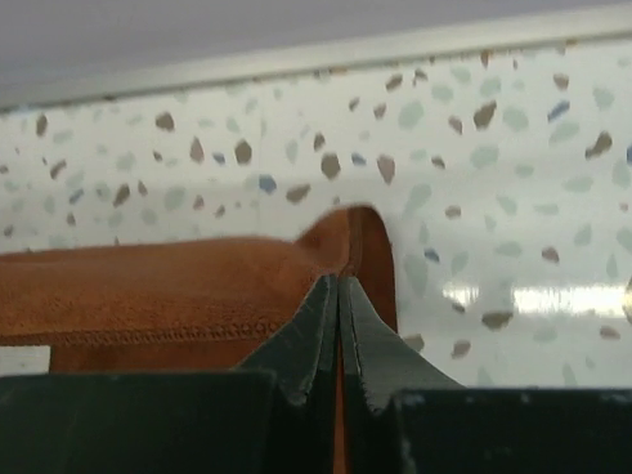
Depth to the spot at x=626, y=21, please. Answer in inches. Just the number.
12.2
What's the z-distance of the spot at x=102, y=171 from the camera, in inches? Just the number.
16.8
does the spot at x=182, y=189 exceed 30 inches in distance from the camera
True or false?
False
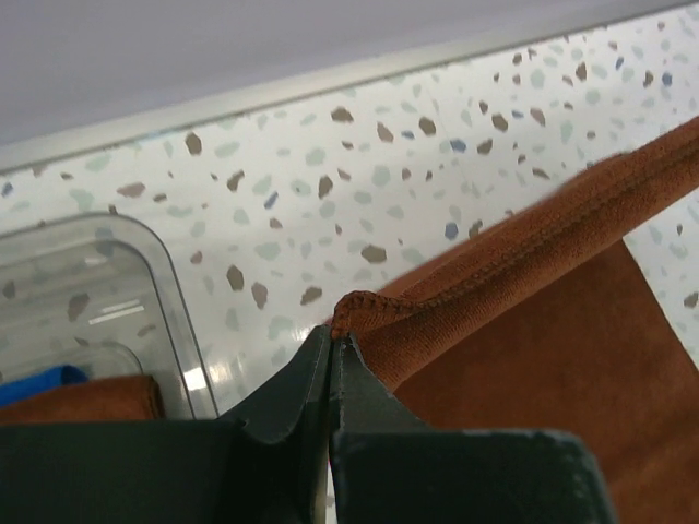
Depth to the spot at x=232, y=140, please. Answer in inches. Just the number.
14.0
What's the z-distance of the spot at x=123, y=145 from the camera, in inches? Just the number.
13.5
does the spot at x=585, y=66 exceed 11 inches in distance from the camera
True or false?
True
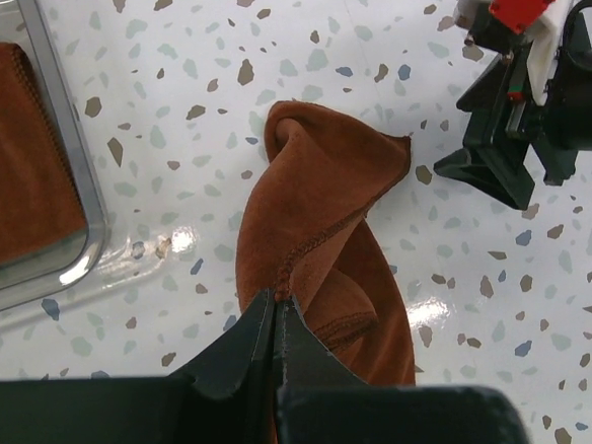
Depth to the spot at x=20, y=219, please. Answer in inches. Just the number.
12.5
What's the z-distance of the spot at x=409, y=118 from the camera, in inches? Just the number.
14.6
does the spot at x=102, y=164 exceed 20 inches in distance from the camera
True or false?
False
